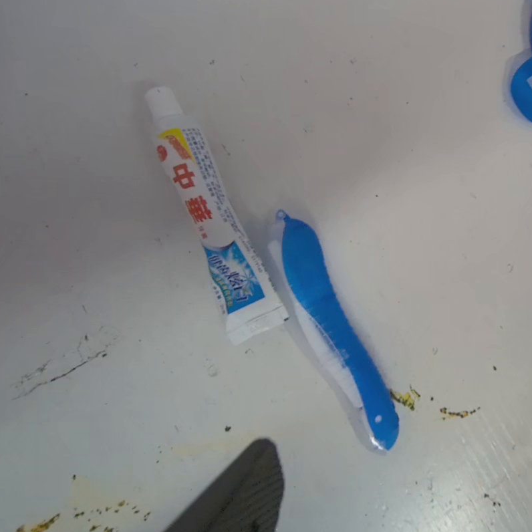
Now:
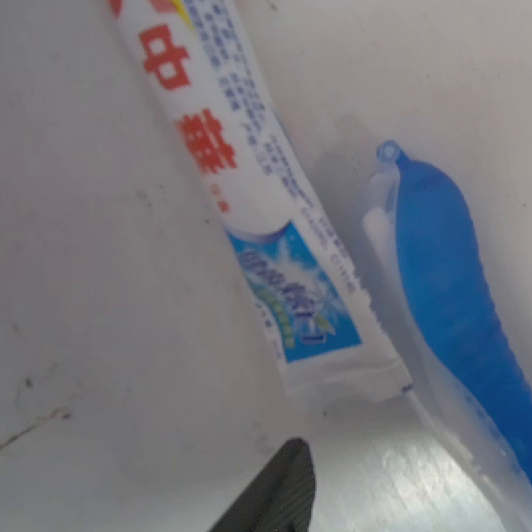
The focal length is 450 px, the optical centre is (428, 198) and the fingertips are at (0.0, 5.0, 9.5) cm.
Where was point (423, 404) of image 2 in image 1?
[294, 328]
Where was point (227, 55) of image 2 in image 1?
[209, 175]
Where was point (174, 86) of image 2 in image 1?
[187, 187]
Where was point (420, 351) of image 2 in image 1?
[293, 302]
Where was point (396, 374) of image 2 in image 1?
[281, 313]
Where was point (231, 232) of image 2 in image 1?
[206, 247]
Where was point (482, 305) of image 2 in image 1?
[326, 286]
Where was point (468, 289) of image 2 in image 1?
[318, 277]
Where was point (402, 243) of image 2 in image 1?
[285, 253]
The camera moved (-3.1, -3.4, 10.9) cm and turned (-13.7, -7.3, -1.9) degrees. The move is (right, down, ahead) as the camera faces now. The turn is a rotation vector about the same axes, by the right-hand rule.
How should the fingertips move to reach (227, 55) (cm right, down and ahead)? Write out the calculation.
Same point in image 1: (209, 175)
Lens distortion: small, but non-square pixels can throw off triangulation
Estimated depth: about 8.0 cm
Right of the camera: about -3.6 cm
Down from the camera: about -2.4 cm
Offset = (right, down, depth) - fingertips = (-3.6, -2.4, 8.0) - (0.0, 5.0, 9.5) = (-3.6, -7.4, -1.5) cm
Between the fingers? no
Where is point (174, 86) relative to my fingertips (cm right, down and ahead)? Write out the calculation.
Same point in image 1: (187, 187)
Lens distortion: small
Corrected for the turn = (187, 187) rotated by (13.7, 7.3, 1.9) degrees = (252, 73)
Shift in x = 252 - 174 = 78 px
Pixels from centre = 252 - 428 = -176 px
Depth = (focal length * move right - pixels from centre * move ahead) / shift = (450 * (-3.1) - (-176) * 10.9) / 78 = (-1395 - (-1918.4)) / 78 = 523.4 / 78 = 6.7 cm
Right of the camera = (x - centre x) * depth / focal length = (174 - 428) * 6.7 / 450 = -3.8 cm
Down from the camera = (y - centre y) * depth / focal length = (86 - 198) * 6.7 / 450 = -1.7 cm
Offset = (right, down, depth) - fingertips = (-3.8, -1.7, 6.7) - (0.0, 5.0, 9.5) = (-3.8, -6.7, -2.8) cm
Between the fingers? no
